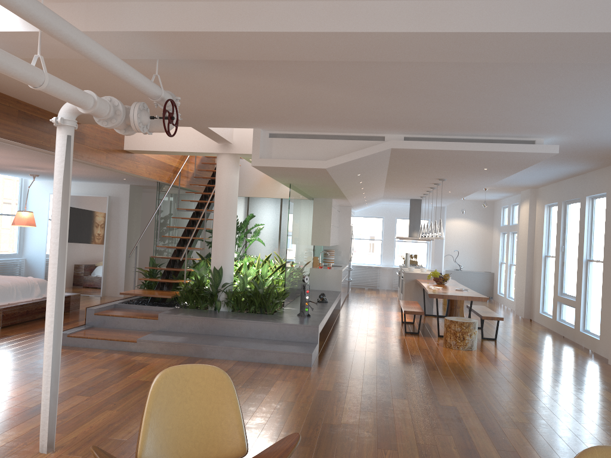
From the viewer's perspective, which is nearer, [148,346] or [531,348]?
[148,346]

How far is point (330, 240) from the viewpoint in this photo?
10.9m

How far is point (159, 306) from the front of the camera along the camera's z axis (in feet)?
24.4

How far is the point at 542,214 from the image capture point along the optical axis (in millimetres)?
10512

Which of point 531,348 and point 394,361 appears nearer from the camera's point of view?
point 394,361

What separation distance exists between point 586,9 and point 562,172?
629 centimetres

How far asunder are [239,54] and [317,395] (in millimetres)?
3126

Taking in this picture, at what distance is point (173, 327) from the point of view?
269 inches

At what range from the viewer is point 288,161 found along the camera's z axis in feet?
20.2

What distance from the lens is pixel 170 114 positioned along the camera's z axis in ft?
12.1

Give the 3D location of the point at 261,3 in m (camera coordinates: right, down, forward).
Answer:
(-0.25, -1.28, 3.00)

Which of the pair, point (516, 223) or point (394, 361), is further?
point (516, 223)

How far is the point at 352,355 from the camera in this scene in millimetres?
6708

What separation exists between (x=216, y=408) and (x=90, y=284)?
902 cm

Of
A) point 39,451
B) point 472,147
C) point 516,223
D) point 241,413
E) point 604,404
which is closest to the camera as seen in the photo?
point 241,413

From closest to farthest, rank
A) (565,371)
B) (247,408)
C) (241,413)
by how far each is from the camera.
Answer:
(241,413) → (247,408) → (565,371)

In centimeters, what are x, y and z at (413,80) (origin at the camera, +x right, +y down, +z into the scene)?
(82, -113, 401)

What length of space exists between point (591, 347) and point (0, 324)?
8.41 meters

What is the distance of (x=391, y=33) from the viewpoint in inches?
115

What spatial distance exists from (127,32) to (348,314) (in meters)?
7.86

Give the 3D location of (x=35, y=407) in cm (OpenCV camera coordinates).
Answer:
(-216, 142, 423)

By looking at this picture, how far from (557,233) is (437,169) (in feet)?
11.5

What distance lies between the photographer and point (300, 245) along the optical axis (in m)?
9.48
